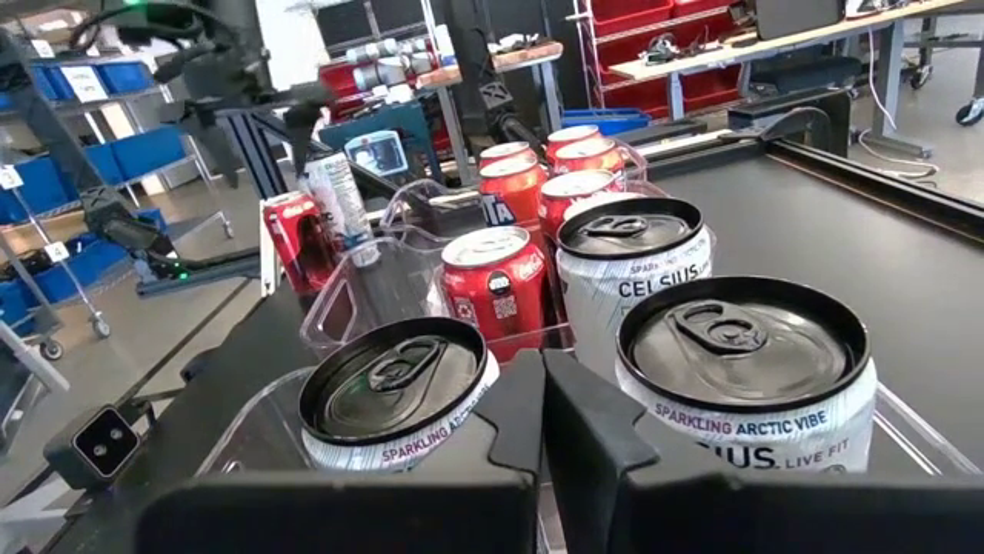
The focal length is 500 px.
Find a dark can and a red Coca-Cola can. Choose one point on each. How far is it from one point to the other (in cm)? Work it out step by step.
Dark can: at (746, 367), depth ~ 11.0 cm
Red Coca-Cola can: at (292, 214), depth ~ 58.8 cm
Offset across the image ~ 31.2 cm
Depth offset = 58.8 - 11.0 = 47.8 cm
Distance = sqrt(offset across the image**2 + depth offset**2) = sqrt(31.2**2 + 47.8**2) = 57.1 cm
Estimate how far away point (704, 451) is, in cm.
6.3
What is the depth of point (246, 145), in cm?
72.3
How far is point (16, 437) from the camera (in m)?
2.259
